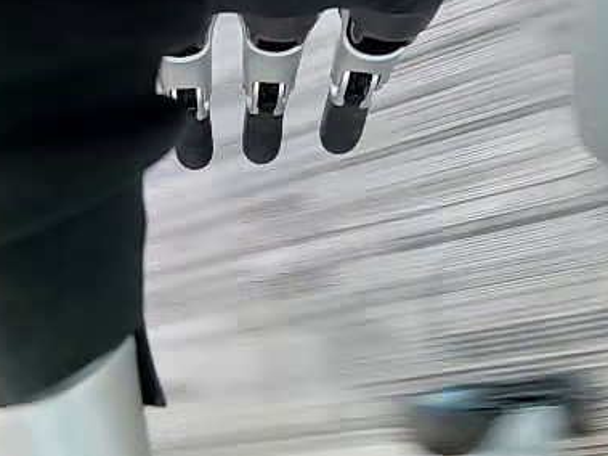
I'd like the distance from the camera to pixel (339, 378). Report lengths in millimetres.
625 mm
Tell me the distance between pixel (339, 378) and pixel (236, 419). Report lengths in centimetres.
15.2 cm
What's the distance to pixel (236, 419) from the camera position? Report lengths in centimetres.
65.6 cm
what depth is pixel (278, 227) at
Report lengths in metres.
0.633 m
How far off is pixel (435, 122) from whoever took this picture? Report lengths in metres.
0.592 m
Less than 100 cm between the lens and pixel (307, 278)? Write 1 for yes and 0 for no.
1
